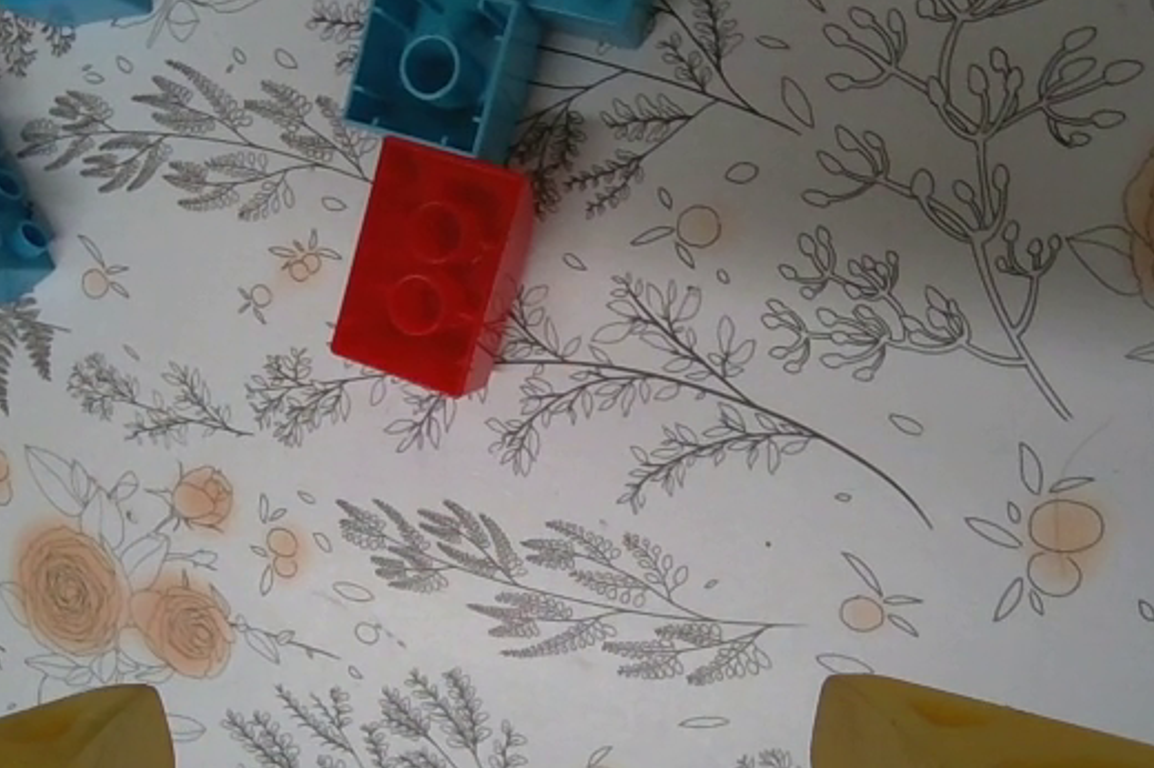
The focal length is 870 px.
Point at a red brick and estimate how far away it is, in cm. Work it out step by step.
Location: (431, 265)
Opposite edges: (408, 381), (466, 157)
Apparent span = sqrt((466 - 408)^2 + (381 - 157)^2) = 231 px
Physical span: about 4.8 cm
Depth = focal length * physical span / apparent span = 870 * 4.8 / 231 = 18.1 cm
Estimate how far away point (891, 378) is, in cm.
17.7
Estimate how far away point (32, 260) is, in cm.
23.2
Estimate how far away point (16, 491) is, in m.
0.254
